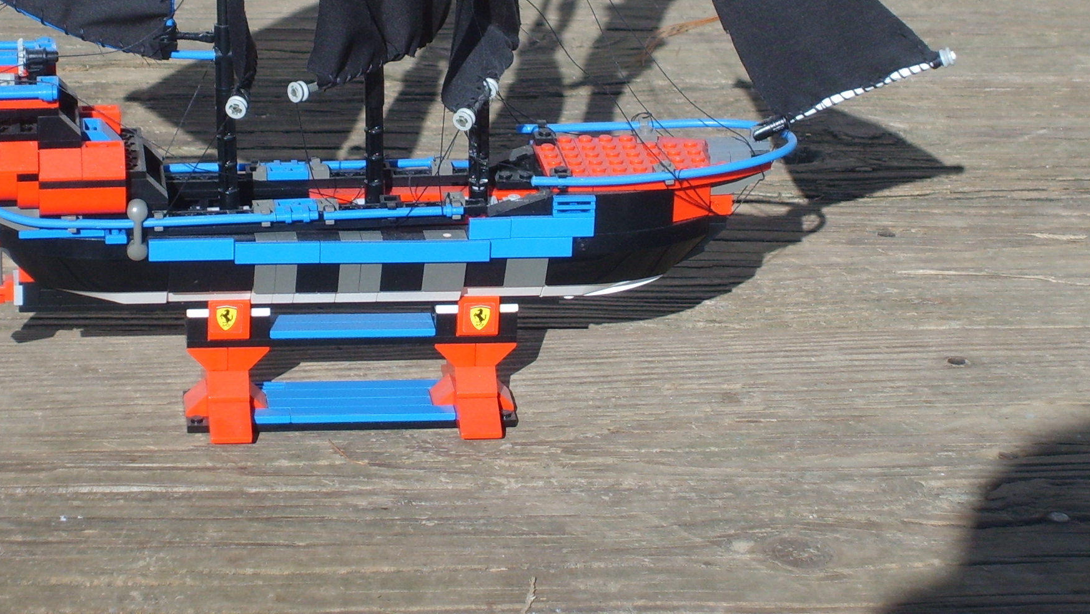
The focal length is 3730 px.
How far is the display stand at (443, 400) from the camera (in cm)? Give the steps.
Endpoints: (186, 347), (518, 343)
Real size ≈ 12.9 cm
Size in pixels = sqrt((518 - 186)^2 + (347 - 343)^2) = 332 px
Depth = focal length * real size / size in pixels = 3730 * 12.9 / 332 = 144.9 cm
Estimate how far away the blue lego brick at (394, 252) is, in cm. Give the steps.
Endpoints: (318, 251), (490, 251)
Real size ≈ 6.5 cm
Size in pixels = 490 - 318 = 172 px
Depth = focal length * real size / size in pixels = 3730 * 6.5 / 172 = 141.0 cm
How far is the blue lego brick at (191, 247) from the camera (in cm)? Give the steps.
Endpoints: (148, 249), (234, 249)
Real size ≈ 3.3 cm
Size in pixels = 234 - 148 = 86 px
Depth = focal length * real size / size in pixels = 3730 * 3.3 / 86 = 143.1 cm
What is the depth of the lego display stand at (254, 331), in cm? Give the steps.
Endpoints: (186, 347), (517, 344)
Real size ≈ 12.9 cm
Size in pixels = sqrt((517 - 186)^2 + (347 - 344)^2) = 331 px
Depth = focal length * real size / size in pixels = 3730 * 12.9 / 331 = 145.4 cm
